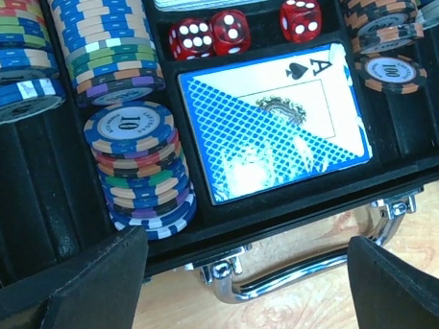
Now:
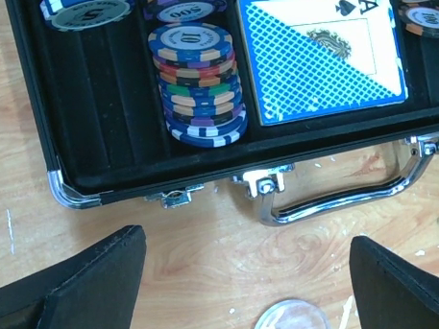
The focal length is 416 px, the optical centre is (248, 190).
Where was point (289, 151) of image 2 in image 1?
[243, 232]
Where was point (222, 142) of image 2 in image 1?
[167, 233]
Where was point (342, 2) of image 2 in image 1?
[293, 65]
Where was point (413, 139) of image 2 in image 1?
[380, 202]
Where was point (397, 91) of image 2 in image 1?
[359, 152]
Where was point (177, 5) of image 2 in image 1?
[109, 93]
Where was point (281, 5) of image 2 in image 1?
[226, 76]
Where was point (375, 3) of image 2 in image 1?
[328, 62]
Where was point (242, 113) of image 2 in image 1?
[189, 197]
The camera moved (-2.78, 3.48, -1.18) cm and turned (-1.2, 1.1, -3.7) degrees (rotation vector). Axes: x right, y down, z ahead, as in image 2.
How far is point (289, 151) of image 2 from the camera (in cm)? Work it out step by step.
In image 1: (243, 232)
Lens distortion: small
With the camera's turn undone = (243, 232) rotated by (1.2, -1.1, 3.7) degrees = (233, 223)
Shift in y = 223 - 151 = 72 px
Pixels from centre = 223 - 190 = 33 px
Depth = (focal length * move down - pixels from centre * move ahead) / shift = (416 * 3.48 - 33 * (-1.18)) / 72 = (1447.68 - (-38.94)) / 72 = 1486.62 / 72 = 20.6 cm
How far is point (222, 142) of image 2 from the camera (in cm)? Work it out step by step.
In image 1: (167, 233)
Lens distortion: small
With the camera's turn undone = (167, 233) rotated by (1.2, -1.1, 3.7) degrees = (157, 219)
Shift in y = 219 - 142 = 77 px
Pixels from centre = 219 - 190 = 29 px
Depth = (focal length * move down - pixels from centre * move ahead) / shift = (416 * 3.48 - 29 * (-1.18)) / 77 = (1447.68 - (-34.22)) / 77 = 1481.9 / 77 = 19.2 cm
